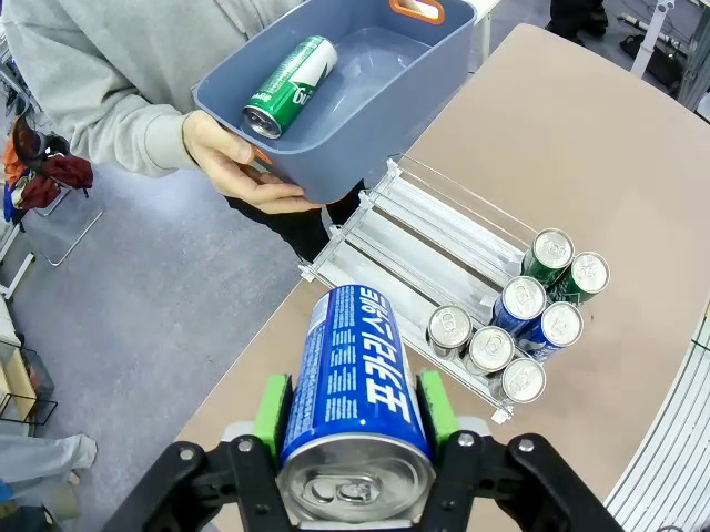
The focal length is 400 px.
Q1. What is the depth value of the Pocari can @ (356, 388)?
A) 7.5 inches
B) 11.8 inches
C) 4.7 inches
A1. C

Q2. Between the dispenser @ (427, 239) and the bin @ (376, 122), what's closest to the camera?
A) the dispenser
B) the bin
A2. B

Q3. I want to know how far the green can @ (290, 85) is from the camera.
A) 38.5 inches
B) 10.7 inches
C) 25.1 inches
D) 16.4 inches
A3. D

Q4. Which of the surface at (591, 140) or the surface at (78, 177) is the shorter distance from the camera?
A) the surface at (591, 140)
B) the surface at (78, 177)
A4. A

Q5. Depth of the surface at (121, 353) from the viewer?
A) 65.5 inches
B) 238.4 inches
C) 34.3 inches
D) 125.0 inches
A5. A

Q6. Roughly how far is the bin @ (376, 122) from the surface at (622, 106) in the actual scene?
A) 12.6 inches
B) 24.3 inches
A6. B

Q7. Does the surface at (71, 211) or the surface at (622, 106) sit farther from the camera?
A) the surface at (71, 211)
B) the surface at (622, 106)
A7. A

